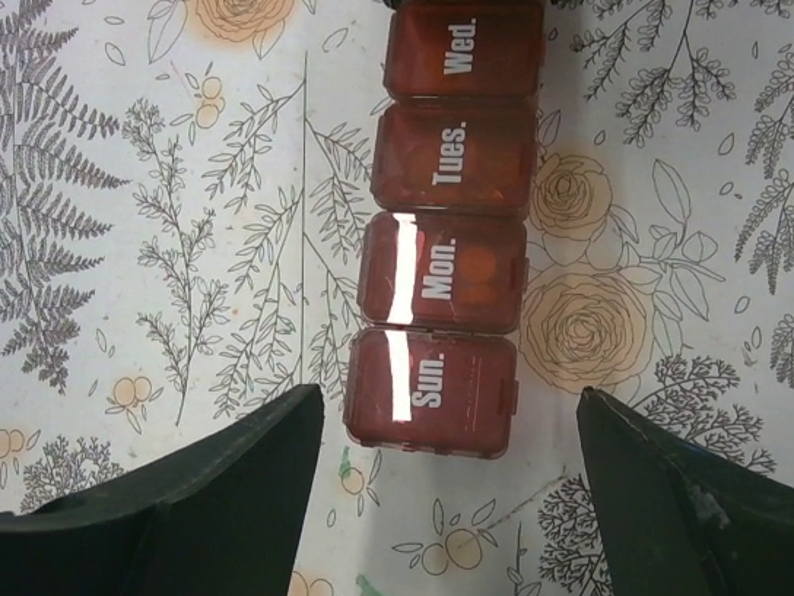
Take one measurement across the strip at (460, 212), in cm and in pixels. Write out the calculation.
Actual span ≈ 3.7 cm
Endpoints: (381, 206), (523, 217)
Span in pixels = sqrt((523 - 381)^2 + (217 - 206)^2) = 142 px
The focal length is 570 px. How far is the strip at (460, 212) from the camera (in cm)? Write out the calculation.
Depth = focal length * actual span / span in pixels = 570 * 3.7 / 142 = 14.9 cm
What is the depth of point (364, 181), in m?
0.192
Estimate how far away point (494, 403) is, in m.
0.133
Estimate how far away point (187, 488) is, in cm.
8.0
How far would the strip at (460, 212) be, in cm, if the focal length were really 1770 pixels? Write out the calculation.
Depth = focal length * actual span / span in pixels = 1770 * 3.7 / 142 = 46.1 cm
